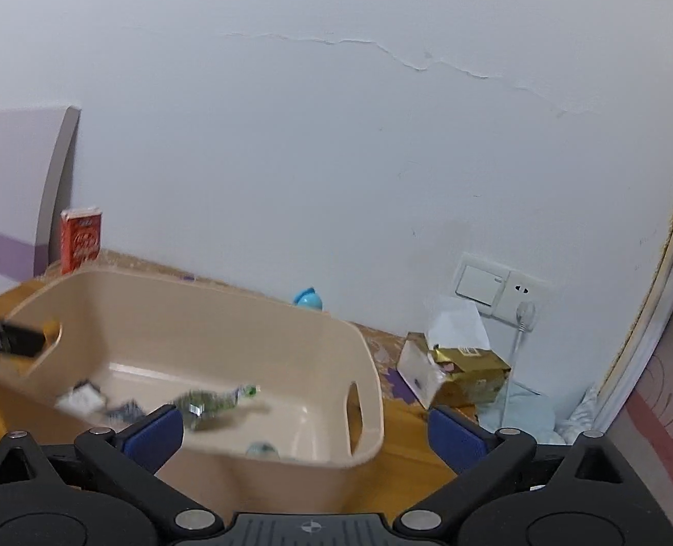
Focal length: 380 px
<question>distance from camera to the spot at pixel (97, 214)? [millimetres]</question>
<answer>486</answer>
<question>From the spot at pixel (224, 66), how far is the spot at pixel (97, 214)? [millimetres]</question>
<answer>329</answer>
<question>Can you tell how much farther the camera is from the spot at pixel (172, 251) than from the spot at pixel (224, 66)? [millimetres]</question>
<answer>109</answer>
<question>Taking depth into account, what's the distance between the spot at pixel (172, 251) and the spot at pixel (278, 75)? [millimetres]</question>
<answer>381</answer>
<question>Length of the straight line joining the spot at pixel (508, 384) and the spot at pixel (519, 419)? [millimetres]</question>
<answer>72</answer>
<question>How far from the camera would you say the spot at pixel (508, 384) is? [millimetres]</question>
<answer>610</answer>
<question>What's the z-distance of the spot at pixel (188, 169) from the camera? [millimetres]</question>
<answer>639</answer>
